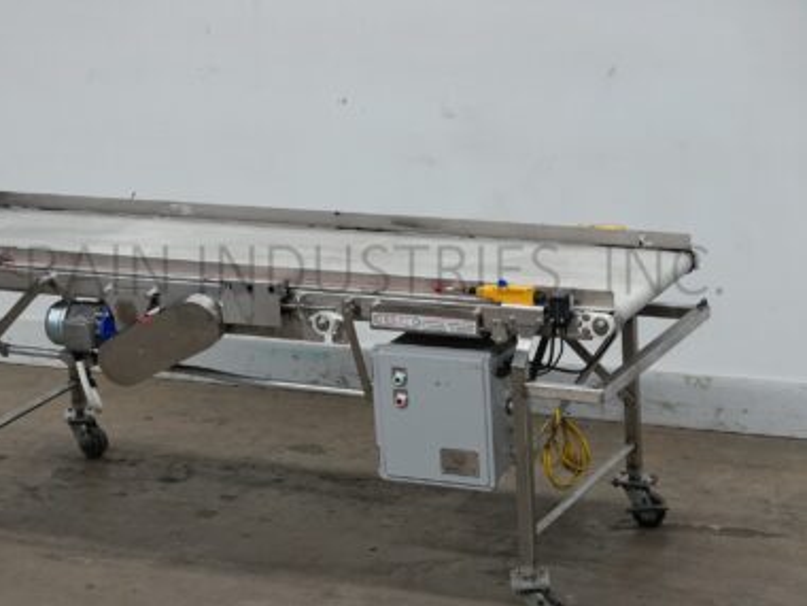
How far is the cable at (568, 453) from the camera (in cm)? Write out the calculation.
Endpoints: (560, 407), (560, 490)
Real size: about 22.1 cm
Size in pixels = 490 - 407 = 83 px
Focal length: about 2300 px
Depth = focal length * real size / size in pixels = 2300 * 22.1 / 83 = 612.4 cm
